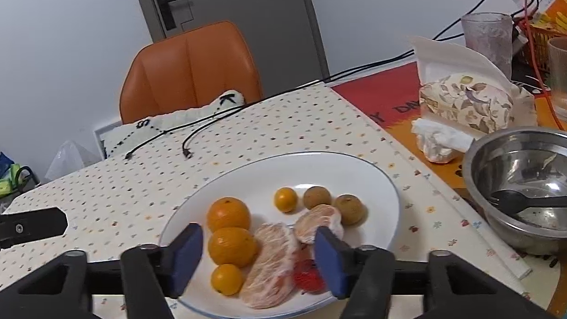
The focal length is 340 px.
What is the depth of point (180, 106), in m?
1.068
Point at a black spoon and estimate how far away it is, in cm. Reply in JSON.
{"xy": [545, 201], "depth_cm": 21.5}
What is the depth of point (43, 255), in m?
0.385
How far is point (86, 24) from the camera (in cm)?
158.1
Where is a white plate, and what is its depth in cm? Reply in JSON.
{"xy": [380, 176], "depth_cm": 28.5}
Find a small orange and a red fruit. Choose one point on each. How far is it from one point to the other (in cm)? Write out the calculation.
Small orange: at (227, 279), depth ≈ 24.8 cm
Red fruit: at (308, 276), depth ≈ 22.9 cm
Offset across the image ≈ 5.9 cm
Depth offset = 24.8 − 22.9 = 1.9 cm
Distance = √(offset across the image² + depth offset²) = √(5.9² + 1.9²) = 6.2 cm
